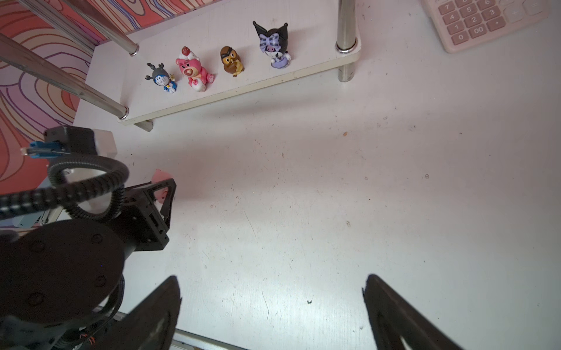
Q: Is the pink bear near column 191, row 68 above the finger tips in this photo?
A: Yes.
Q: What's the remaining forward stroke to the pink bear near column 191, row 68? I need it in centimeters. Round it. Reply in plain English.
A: Measured along the approach axis, the fingertips are short of the pink bear near column 191, row 68 by 31cm.
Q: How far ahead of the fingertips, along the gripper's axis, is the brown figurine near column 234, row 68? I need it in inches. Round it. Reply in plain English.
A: The along-axis distance from the fingertips to the brown figurine near column 234, row 68 works out to 12in.
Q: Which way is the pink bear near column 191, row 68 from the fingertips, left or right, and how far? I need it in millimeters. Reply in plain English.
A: The lateral move that lines the hand up with the pink bear near column 191, row 68 is 138mm left.
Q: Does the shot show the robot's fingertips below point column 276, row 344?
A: No.
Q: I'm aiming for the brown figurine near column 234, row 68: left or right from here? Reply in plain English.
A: Compared with the jaws, the brown figurine near column 234, row 68 is off to the left.
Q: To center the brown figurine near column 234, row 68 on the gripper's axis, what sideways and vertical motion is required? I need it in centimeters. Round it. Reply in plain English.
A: To line the gripper up with the brown figurine near column 234, row 68 in its own frame, it should move 6cm left and 9cm up.
